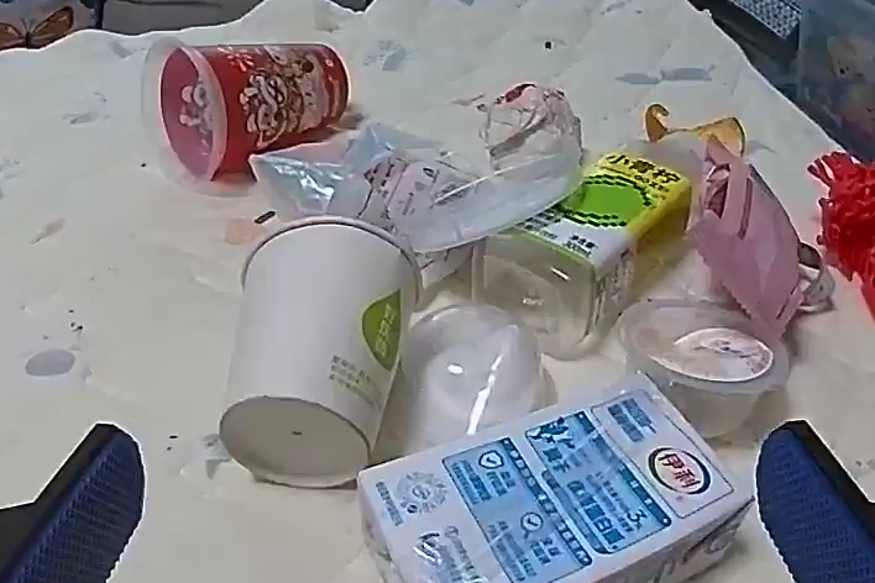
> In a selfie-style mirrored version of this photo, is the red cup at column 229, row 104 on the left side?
No.
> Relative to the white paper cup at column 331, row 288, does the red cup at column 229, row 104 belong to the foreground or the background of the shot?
The background.
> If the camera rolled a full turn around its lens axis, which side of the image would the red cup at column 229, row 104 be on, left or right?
Left.
